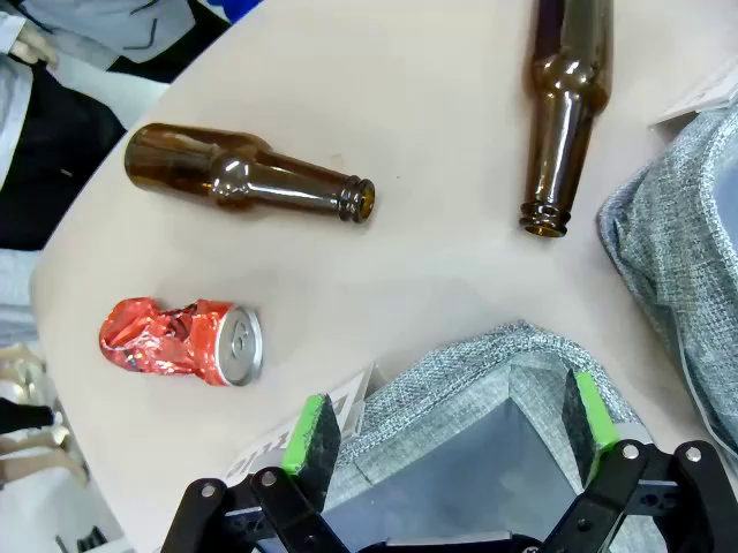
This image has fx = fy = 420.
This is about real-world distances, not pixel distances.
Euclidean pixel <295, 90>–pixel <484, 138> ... 14.4 centimetres.
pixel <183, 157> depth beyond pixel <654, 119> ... 4.7 centimetres.
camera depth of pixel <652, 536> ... 17.2 centimetres.
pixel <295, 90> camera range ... 28.6 centimetres.
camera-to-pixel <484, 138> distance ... 24.2 centimetres.
